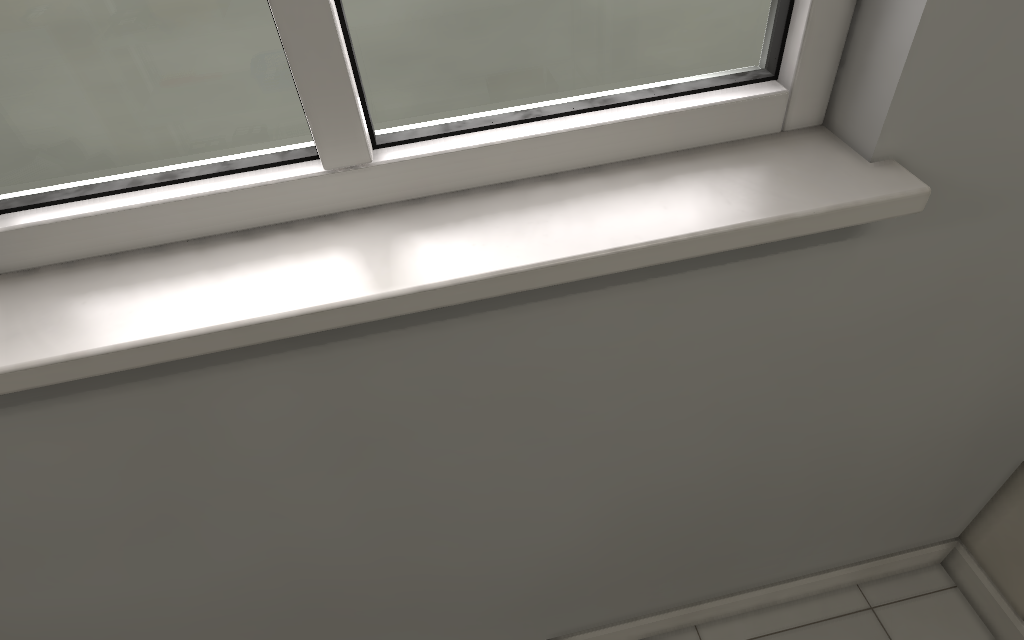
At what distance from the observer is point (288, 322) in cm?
55.4

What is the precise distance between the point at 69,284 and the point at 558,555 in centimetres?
83.7

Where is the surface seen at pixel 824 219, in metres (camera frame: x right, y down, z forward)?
(0.300, -0.096, 0.601)

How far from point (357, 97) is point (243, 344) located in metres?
0.251

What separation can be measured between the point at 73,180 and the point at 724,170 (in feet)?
7.932

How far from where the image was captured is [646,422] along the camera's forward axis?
2.878 feet

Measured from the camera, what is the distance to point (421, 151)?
63.6 cm

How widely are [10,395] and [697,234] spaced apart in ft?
2.260

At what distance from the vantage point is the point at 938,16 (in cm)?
54.8

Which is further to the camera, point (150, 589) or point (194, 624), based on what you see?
point (194, 624)

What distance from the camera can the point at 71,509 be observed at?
2.479ft

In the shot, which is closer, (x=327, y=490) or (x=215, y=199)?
(x=215, y=199)

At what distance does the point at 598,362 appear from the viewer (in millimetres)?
769

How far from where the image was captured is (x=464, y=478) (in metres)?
0.880

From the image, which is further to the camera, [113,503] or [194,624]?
[194,624]

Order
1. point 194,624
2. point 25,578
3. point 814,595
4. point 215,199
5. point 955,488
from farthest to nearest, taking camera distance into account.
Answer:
point 814,595
point 955,488
point 194,624
point 25,578
point 215,199

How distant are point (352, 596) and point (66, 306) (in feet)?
2.232

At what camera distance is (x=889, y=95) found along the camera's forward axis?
59.9cm

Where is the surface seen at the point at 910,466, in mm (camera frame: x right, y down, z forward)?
(726, 267, 1143)

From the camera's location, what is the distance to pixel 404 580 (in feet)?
3.432

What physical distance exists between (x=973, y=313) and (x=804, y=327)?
0.864 feet

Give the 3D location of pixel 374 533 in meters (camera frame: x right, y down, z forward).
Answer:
(-0.204, 0.316, 0.929)

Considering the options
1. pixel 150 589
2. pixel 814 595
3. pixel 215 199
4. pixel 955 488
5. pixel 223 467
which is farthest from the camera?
pixel 814 595
